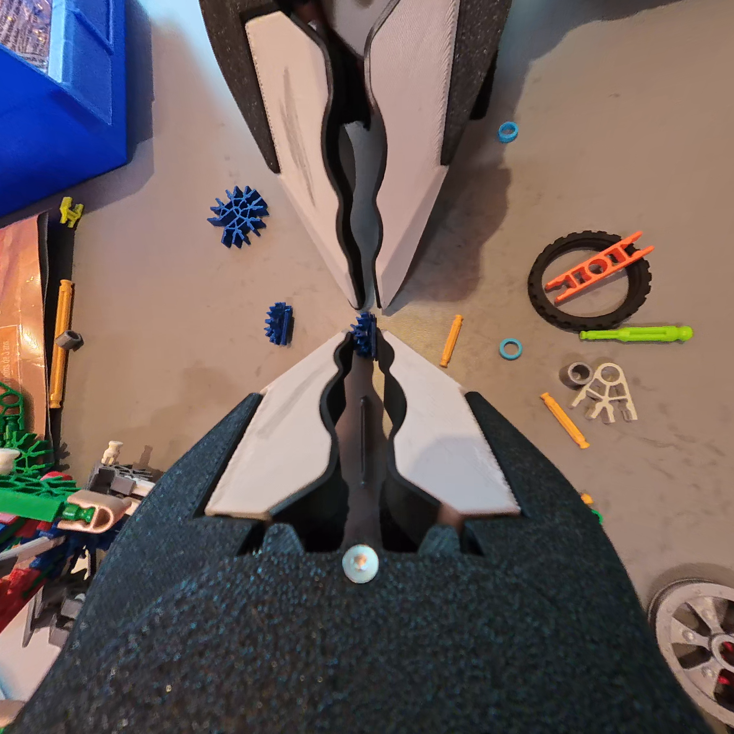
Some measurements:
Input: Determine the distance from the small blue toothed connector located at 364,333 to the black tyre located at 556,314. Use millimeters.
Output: 84 millimeters
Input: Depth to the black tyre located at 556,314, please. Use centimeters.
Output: 13.2 centimeters
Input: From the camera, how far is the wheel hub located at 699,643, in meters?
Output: 0.103 meters
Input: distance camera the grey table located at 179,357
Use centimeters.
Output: 18.1 centimeters
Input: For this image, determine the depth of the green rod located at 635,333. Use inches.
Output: 4.9 inches
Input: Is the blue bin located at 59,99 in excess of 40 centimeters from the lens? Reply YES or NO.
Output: NO
